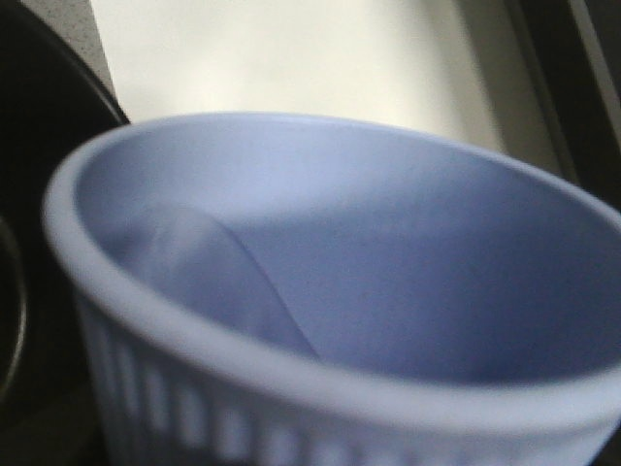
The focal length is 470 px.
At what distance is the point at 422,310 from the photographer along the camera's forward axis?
0.353 feet

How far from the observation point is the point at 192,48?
1.242 feet

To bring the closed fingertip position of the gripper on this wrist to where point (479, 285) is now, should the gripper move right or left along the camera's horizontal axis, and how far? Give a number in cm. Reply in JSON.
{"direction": "right", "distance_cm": 3.4}

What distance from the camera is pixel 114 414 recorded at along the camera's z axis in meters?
0.062

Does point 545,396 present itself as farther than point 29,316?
No

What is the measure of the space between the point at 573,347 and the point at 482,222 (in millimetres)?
33

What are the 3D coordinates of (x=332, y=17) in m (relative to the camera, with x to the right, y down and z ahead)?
(0.013, -0.144, 0.336)

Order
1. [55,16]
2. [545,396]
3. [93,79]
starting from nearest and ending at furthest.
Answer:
[545,396], [93,79], [55,16]

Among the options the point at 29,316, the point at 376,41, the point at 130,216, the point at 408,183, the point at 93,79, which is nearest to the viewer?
the point at 130,216

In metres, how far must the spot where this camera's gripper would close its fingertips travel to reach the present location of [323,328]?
0.007

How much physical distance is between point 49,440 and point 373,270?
74 mm

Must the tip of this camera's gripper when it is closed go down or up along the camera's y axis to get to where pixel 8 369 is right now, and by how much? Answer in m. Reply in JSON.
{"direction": "down", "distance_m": 0.036}

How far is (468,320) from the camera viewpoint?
0.099 metres

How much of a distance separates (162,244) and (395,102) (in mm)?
264

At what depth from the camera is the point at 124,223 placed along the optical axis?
0.080m

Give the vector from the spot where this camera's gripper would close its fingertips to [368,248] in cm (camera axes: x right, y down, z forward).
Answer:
(1.3, -2.6, -0.1)

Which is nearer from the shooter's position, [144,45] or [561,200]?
[561,200]

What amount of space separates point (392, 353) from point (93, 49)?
39.8 cm

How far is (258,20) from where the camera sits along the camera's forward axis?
1.171ft

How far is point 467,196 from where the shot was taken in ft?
0.335

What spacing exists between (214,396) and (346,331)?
0.073 metres

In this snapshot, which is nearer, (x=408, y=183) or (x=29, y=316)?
(x=408, y=183)

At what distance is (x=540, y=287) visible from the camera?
8.8 centimetres

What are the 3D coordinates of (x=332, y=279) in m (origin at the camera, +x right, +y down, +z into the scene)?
(0.005, 0.014, 0.120)

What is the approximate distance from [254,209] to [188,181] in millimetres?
19

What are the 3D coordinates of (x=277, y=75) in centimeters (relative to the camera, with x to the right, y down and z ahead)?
(-2.7, -10.9, 35.4)

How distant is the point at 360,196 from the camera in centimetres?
11.6
